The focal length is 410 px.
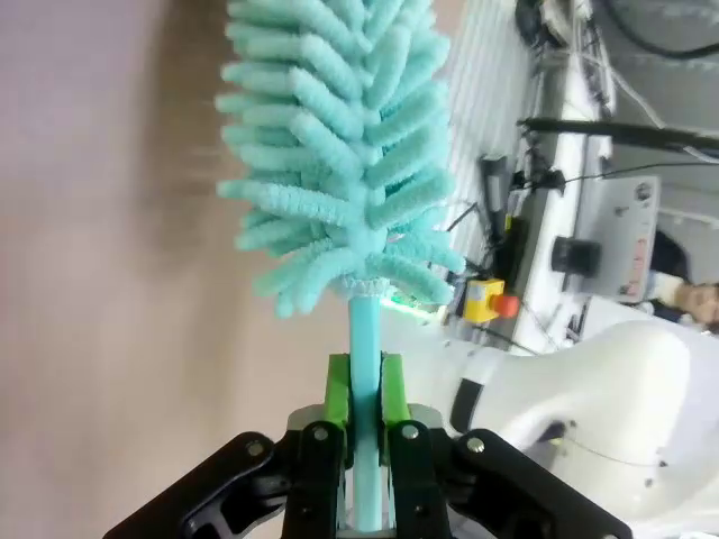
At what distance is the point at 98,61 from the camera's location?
0.465 ft

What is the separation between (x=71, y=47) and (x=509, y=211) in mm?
778

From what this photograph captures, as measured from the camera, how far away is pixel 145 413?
0.198 m

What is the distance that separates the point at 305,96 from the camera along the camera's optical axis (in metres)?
0.099

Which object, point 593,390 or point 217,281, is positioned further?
point 593,390

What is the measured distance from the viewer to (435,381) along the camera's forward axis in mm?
413

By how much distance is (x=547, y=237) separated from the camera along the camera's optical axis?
77.6cm

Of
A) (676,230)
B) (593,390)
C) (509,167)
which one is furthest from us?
(676,230)

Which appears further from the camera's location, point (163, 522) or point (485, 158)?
point (485, 158)

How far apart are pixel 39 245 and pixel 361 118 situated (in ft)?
0.496

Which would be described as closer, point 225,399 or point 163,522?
point 163,522

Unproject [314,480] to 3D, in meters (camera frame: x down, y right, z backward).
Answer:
(0.048, -0.011, -0.087)

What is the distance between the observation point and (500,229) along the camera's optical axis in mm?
758

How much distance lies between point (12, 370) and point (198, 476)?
137 mm

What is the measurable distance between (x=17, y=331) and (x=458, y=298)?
66.4 cm

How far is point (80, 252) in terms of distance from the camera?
15.9 cm

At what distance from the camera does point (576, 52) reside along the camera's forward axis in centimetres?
77.9

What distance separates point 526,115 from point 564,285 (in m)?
0.408

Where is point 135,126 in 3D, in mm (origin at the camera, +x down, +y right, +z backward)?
(-71, -107, -165)

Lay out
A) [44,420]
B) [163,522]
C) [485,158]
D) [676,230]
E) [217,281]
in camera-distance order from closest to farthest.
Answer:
[163,522] < [44,420] < [217,281] < [485,158] < [676,230]

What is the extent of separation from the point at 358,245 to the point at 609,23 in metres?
3.670

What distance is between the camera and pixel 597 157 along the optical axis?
3.191 ft

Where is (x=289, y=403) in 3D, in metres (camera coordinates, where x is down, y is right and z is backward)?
(0.091, -0.050, -0.279)
